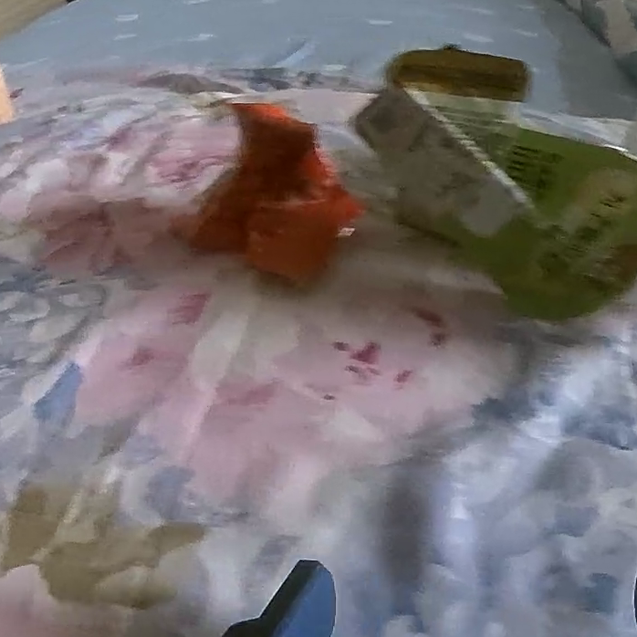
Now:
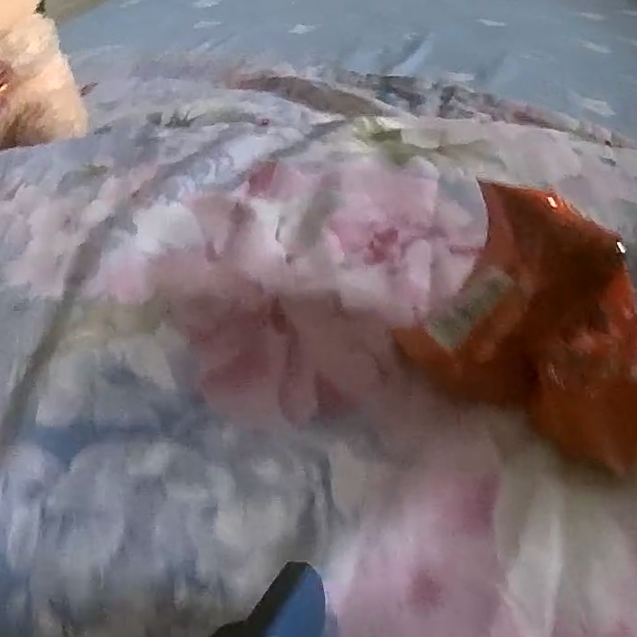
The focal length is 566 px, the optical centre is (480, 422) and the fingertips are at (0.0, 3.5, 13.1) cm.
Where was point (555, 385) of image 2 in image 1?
[256, 228]
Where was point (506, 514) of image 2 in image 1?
[208, 312]
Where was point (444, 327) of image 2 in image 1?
[196, 204]
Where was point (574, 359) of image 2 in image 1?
[278, 212]
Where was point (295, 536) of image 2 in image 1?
[73, 331]
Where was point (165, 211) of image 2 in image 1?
[48, 164]
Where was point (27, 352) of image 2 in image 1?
out of view
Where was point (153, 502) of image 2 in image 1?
out of view
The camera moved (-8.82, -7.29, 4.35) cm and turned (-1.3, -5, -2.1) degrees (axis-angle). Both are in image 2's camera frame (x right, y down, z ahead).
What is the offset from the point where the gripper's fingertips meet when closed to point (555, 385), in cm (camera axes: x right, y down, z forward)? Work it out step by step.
In image 1: (256, 228)
Lens distortion: too large to triangulate
Depth: about 16.1 cm
Right of the camera = (x - centre x) * depth / focal length = (555 - 480) * 16.1 / 566 = 2.1 cm
Down from the camera = (y - centre y) * depth / focal length = (385 - 422) * 16.1 / 566 = -1.1 cm
Offset = (right, down, depth) - fingertips = (2.1, -1.1, 16.1) - (0.0, 3.5, 13.1) = (2.1, -4.6, 3.0) cm
Between the fingers? no
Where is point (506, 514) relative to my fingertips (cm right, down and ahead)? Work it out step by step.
In image 1: (208, 312)
Lens distortion: too large to triangulate
Depth: about 15.2 cm
Right of the camera = (x - centre x) * depth / focal length = (506 - 480) * 15.2 / 566 = 0.7 cm
Down from the camera = (y - centre y) * depth / focal length = (514 - 422) * 15.2 / 566 = 2.5 cm
Offset = (right, down, depth) - fingertips = (0.7, 2.5, 15.2) - (0.0, 3.5, 13.1) = (0.7, -1.0, 2.1) cm
Between the fingers? no
